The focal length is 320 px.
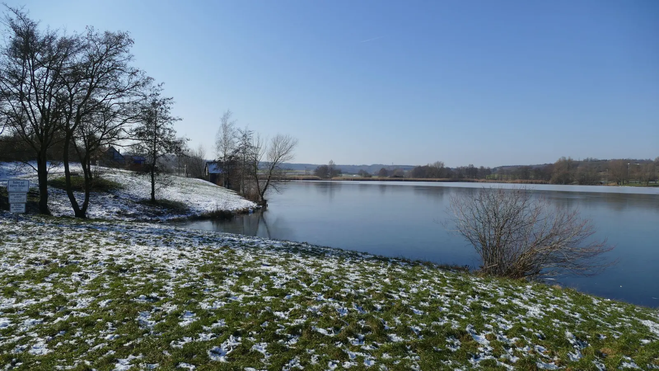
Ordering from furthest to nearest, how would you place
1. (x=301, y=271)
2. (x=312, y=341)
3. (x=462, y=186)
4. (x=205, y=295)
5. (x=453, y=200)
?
(x=462, y=186) > (x=453, y=200) > (x=301, y=271) > (x=205, y=295) > (x=312, y=341)

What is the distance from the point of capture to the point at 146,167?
23672 millimetres

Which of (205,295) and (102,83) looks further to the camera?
(102,83)

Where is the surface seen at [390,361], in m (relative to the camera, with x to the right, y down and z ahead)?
(0.81, 2.34, 4.21)

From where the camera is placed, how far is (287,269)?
7941 millimetres

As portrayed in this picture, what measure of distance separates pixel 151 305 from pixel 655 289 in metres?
15.0

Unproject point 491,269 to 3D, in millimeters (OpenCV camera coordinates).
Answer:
(6211, 3212, 12156)

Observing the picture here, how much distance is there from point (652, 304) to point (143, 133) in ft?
70.8

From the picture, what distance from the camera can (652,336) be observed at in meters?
5.48

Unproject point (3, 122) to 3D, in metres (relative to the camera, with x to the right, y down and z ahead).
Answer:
(-13.51, -2.60, 13.13)

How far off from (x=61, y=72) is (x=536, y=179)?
8990 cm

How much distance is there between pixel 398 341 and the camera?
4.74 meters

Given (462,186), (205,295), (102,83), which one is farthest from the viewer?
(462,186)

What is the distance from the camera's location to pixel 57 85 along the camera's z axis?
13578mm

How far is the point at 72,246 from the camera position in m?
8.77

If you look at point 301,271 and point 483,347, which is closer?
point 483,347

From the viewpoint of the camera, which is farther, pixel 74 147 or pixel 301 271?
pixel 74 147

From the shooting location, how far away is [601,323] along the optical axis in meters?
5.93

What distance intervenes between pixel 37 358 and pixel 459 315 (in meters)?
6.19

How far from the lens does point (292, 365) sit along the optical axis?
13.1 feet

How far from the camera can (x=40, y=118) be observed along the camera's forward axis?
46.6 ft

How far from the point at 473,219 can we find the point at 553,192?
42464 mm

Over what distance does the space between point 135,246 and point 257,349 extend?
23.3ft
